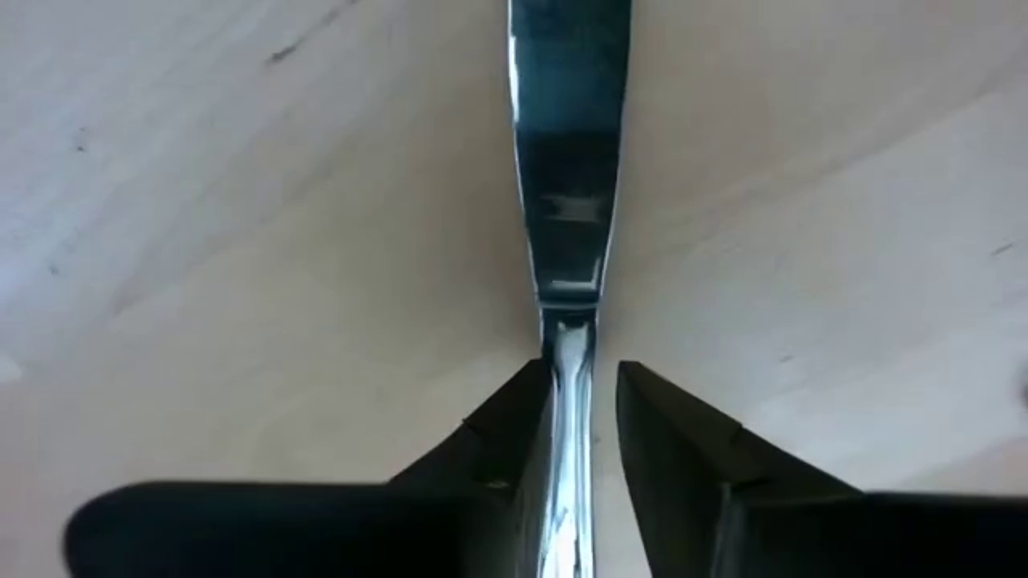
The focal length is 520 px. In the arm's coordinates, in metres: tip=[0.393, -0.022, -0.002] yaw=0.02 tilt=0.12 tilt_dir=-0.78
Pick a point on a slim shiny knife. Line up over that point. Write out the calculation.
Slim shiny knife: at (566, 177)
Spot straight below the gripper: (566, 385)
Gap right in the picture ≈ -0.001 m
Gap up in the picture ≈ 0.044 m
Picture right, in the arm's axes = (cos(yaw), sin(yaw)) = (cos(0.02), sin(0.02)) = (1.000, 0.020)
Picture up, in the arm's axes = (-sin(yaw), cos(yaw)) = (-0.020, 1.000)
Move = gap right × picture right + gap up × picture up = -0.001 × (1.000, 0.020) + 0.044 × (-0.020, 1.000) = (-0.002, 0.044) m
New position = tip + move = (0.393, -0.022) + (-0.002, 0.044) = (0.391, 0.022) m
Length of the move = √((-0.002)² + 0.044²) = 0.044 m
Lined up before the move (within 0.02 m)? 0.044 ≥ 0.02, so no
